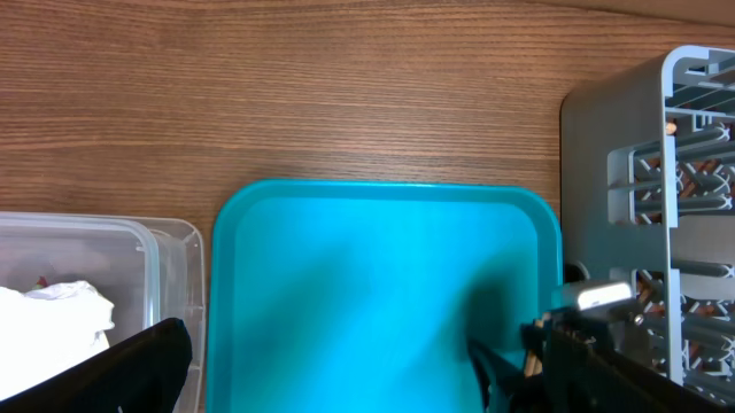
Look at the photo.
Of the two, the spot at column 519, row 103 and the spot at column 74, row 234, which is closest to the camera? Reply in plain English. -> Pretty sure it's the spot at column 74, row 234.
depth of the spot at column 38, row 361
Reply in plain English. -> I'd say 9.1 inches.
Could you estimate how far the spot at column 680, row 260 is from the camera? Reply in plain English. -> About 12.1 inches.
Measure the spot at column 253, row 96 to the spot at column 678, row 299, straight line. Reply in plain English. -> roughly 14.0 inches
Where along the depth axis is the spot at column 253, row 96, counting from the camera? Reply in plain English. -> Somewhere near 12.5 inches.
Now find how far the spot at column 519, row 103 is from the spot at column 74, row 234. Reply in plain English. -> The distance is about 15.7 inches.
